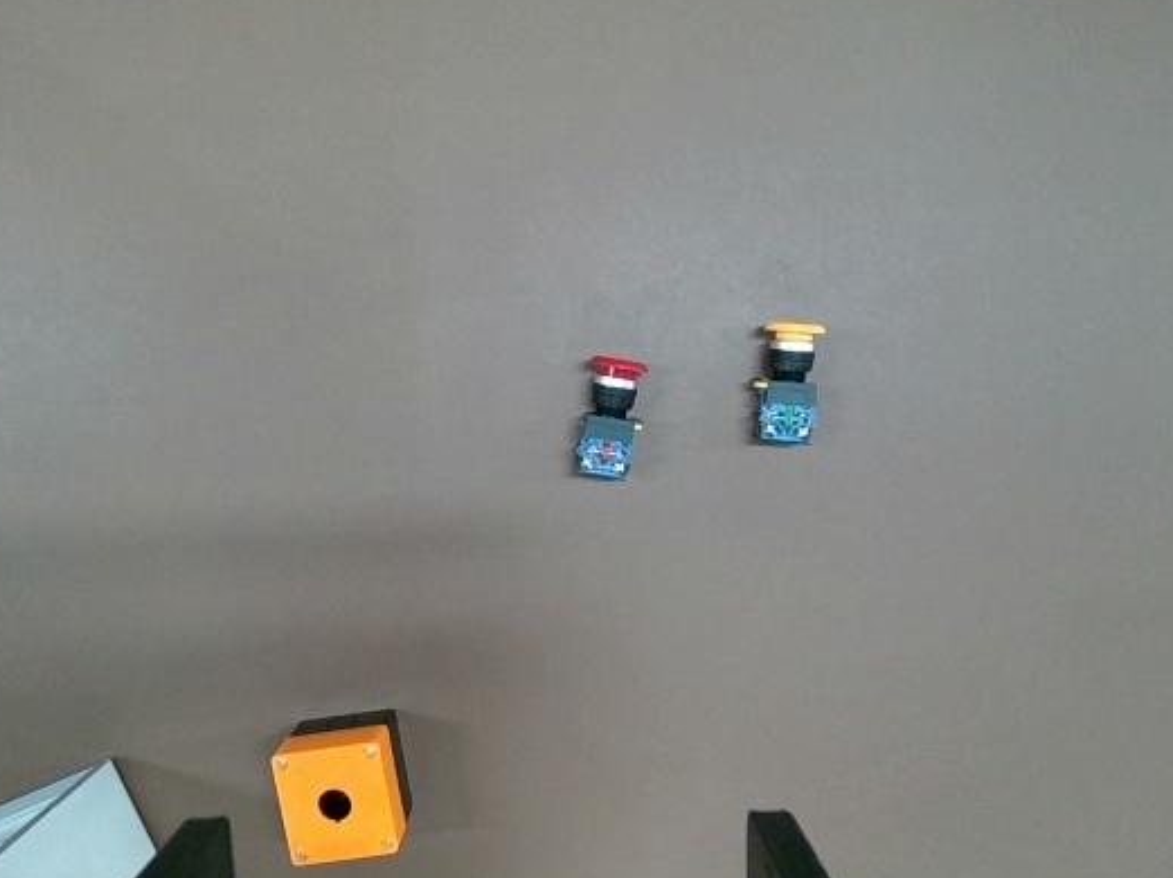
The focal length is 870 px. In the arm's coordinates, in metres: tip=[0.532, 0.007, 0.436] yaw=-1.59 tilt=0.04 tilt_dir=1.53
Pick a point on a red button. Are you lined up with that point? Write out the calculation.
Red button: pixel (611, 415)
Where the gripper would land: (550, 525)
Error right in the image ≈ 0.041 m
Error up in the image ≈ 0.075 m
Image right, in the arm's axes = (cos(yaw), sin(yaw)) = (cos(-1.59), sin(-1.59)) = (-0.019, -1.000)
Image up, in the arm's axes = (-sin(yaw), cos(yaw)) = (1.000, -0.019)
Move = error right × image right + error up × image up = 0.041 × (-0.019, -1.000) + 0.075 × (1.000, -0.019) = (0.074, -0.042) m
Goal = tip + move = (0.532, 0.007) + (0.074, -0.042) = (0.606, -0.035) m
Distance to move = √(0.074² + (-0.042)²) = 0.085 m
Lined up (within 0.02 m)? 0.085 ≥ 0.02, so no
